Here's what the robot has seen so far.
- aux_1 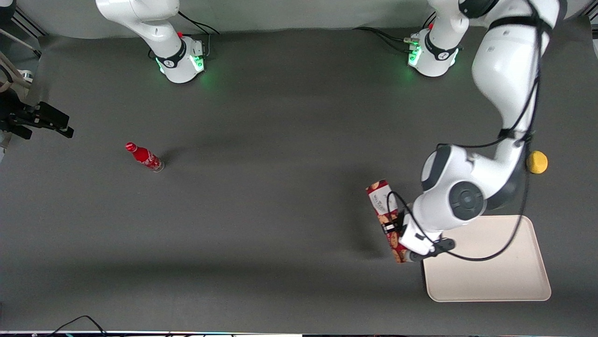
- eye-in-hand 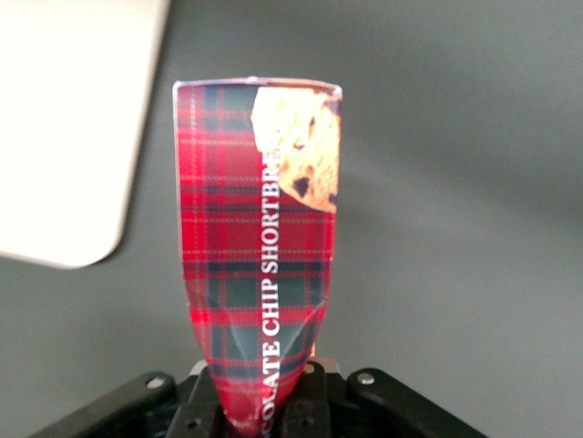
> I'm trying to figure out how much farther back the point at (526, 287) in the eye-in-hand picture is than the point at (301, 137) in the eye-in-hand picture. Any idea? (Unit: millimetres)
Depth difference is 240 mm.
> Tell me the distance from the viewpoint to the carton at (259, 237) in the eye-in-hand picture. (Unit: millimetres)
I'd estimate 85 mm.
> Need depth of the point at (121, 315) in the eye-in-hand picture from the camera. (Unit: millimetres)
That's 281 mm.
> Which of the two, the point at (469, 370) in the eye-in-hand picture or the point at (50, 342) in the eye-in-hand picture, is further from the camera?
The point at (469, 370) in the eye-in-hand picture.
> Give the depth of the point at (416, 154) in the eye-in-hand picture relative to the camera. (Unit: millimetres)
Somewhere near 287 mm.
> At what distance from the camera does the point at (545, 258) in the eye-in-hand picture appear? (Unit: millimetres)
Close to 318 mm.
